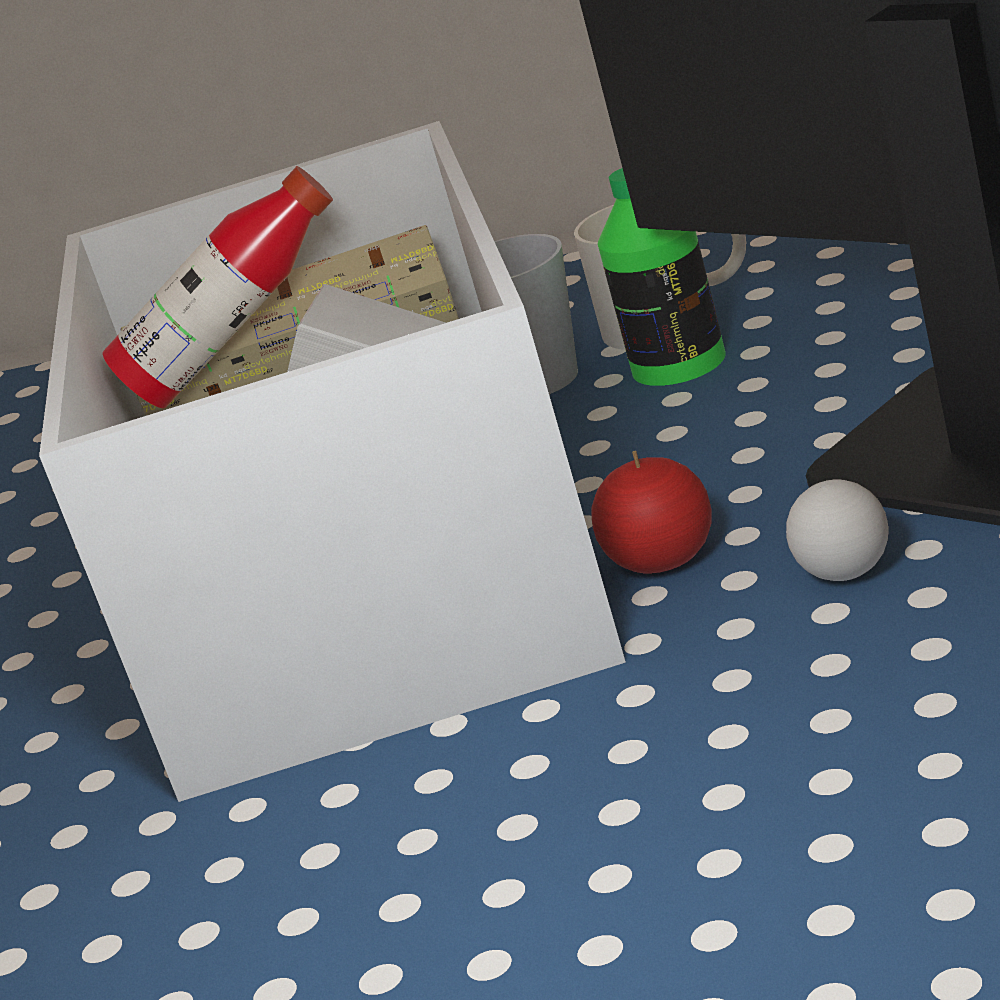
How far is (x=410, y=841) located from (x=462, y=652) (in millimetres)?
126

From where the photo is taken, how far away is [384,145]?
147.8 centimetres

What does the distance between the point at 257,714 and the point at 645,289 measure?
18.23 inches

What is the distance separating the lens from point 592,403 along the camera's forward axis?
156.0cm

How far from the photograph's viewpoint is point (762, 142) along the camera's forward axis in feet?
4.410

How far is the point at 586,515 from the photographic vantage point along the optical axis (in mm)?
1409

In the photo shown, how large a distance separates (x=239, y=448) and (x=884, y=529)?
1.179 feet

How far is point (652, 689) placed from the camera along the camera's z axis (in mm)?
1204

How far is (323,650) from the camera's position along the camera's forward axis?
120.7 centimetres

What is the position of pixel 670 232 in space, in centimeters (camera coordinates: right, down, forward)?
(11.6, -18.2, 151.1)

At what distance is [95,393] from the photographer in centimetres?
132.9

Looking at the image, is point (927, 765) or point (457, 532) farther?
point (457, 532)

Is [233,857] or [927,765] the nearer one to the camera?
[927,765]

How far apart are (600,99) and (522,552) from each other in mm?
3160

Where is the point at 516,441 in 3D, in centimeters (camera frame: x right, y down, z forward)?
(0.9, -3.1, 117.3)

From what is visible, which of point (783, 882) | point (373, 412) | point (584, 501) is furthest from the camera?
point (584, 501)

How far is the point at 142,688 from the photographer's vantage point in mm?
1201
